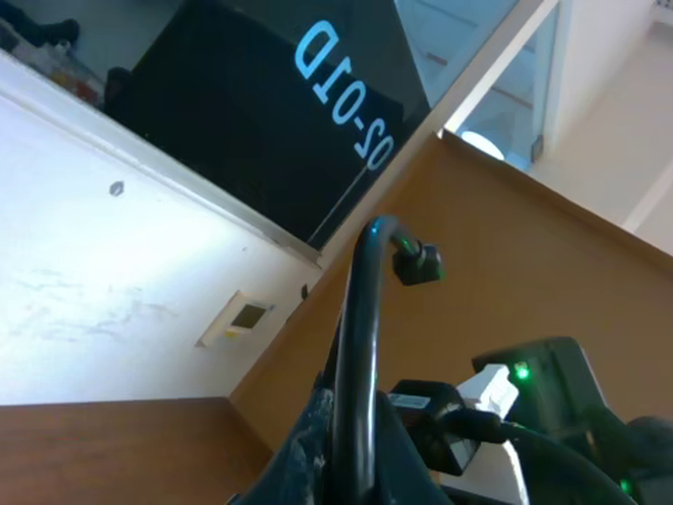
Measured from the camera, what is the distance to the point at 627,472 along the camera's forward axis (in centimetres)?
25.1

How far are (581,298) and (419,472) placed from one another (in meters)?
0.860

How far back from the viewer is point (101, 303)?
64.0 centimetres

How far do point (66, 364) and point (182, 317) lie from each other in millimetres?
181

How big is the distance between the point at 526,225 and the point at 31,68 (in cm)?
81.2

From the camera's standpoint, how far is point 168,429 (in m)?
0.815

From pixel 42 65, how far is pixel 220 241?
343mm

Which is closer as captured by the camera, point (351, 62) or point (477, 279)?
point (351, 62)

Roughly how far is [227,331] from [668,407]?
77.1 cm

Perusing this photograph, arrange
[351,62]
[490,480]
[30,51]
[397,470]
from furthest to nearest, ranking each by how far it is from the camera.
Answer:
[351,62] > [30,51] > [490,480] > [397,470]

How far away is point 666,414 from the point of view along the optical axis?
0.693 meters

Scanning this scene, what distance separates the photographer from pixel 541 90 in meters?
1.526

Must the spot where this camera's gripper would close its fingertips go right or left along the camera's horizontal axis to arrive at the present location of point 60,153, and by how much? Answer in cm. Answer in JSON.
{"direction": "left", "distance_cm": 29.1}

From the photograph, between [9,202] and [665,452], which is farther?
[9,202]

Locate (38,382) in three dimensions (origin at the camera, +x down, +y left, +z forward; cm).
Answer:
(17.9, 41.1, 64.3)

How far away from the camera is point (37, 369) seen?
0.628 meters

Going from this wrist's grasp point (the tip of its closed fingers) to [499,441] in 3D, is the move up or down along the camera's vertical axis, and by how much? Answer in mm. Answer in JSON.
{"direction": "down", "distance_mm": 61}

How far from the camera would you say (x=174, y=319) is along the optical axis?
0.771 m

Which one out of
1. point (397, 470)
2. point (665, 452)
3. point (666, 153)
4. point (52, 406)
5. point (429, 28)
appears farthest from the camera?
point (666, 153)

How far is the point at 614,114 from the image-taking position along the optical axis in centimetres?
188.4

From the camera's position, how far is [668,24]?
5.563ft

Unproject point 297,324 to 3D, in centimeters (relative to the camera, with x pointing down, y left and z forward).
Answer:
(16.8, 8.8, 106.8)

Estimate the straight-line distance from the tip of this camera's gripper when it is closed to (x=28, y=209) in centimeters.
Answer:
52.4

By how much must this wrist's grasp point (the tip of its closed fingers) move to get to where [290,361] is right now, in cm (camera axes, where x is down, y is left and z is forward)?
(21.5, 10.7, 95.5)

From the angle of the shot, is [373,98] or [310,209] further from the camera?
[310,209]

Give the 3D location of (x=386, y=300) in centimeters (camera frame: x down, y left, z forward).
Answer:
(10.5, -10.9, 98.7)

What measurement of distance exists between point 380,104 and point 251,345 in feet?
1.914
